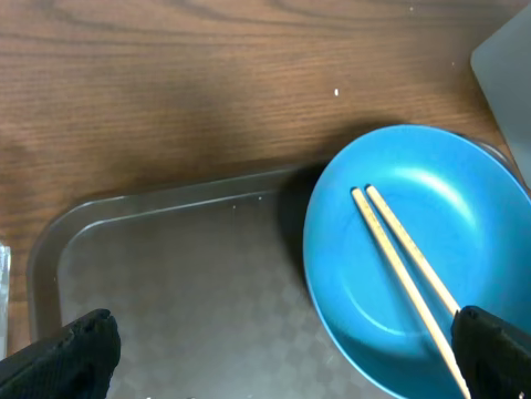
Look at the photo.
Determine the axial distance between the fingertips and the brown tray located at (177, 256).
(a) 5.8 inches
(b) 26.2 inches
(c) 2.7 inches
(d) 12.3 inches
(a) 5.8 inches
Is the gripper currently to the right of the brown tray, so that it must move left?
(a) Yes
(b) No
(a) Yes
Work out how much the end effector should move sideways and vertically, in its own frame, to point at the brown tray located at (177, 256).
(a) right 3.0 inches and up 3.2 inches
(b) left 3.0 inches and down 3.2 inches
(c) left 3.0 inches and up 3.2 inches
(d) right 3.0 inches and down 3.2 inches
(b) left 3.0 inches and down 3.2 inches
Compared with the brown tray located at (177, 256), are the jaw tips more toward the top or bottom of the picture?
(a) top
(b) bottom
(b) bottom
